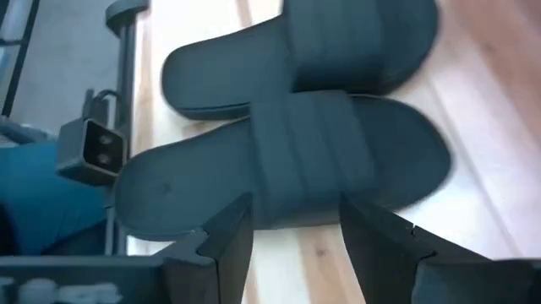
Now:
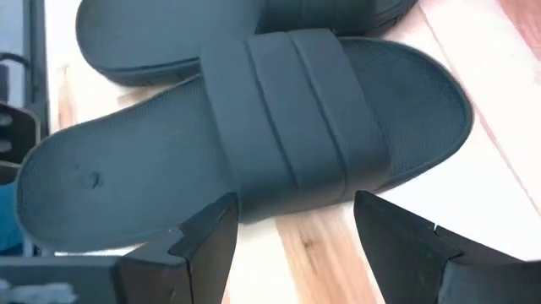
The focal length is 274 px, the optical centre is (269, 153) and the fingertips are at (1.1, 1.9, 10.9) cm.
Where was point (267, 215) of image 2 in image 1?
[290, 227]
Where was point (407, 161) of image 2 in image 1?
[398, 195]
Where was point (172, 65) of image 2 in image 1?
[227, 107]
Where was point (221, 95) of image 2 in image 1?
[264, 136]
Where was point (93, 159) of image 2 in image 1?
[166, 173]
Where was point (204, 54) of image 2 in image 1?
[254, 105]
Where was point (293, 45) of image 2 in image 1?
[316, 102]
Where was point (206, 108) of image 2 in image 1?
[250, 141]
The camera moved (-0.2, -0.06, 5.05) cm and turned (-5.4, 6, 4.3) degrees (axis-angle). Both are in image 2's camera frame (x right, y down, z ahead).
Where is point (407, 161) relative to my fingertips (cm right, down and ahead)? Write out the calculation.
Same point in image 1: (398, 195)
Lens distortion: small
Without the rotation = (398, 195) rotated by (5.4, -6, -4.3) degrees = (365, 159)
Disparity in x = 365 - 407 = -42 px
Pixels from centre = 365 - 269 = 96 px
Depth = (focal length * move right - pixels from centre * move ahead) / disparity = (274 * (-0.2) - 96 * 5.05) / (-42) = (-54.8 - 484.8) / (-42) = -539.6 / (-42) = 12.8 cm
Right of the camera = (x - centre x) * depth / focal length = (407 - 269) * 12.8 / 274 = 6.4 cm
Down from the camera = (y - centre y) * depth / focal length = (161 - 153) * 12.8 / 274 = 0.4 cm
From the fingertips = (right, down, depth) - fingertips = (6.4, 0.4, 12.8) - (1.1, 1.9, 10.9) = (5.3, -1.5, 1.9) cm
Between the fingers? no
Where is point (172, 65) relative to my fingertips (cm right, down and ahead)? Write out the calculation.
Same point in image 1: (227, 107)
Lens distortion: small, but the shift is too small to rely on once the turn is undone
Depth ~ 16.4 cm
Right of the camera = (x - centre x) * depth / focal length = (172 - 269) * 16.4 / 274 = -5.8 cm
Down from the camera = (y - centre y) * depth / focal length = (65 - 153) * 16.4 / 274 = -5.3 cm
From the fingertips = (right, down, depth) - fingertips = (-5.8, -5.3, 16.4) - (1.1, 1.9, 10.9) = (-6.9, -7.2, 5.5) cm
Between the fingers? no
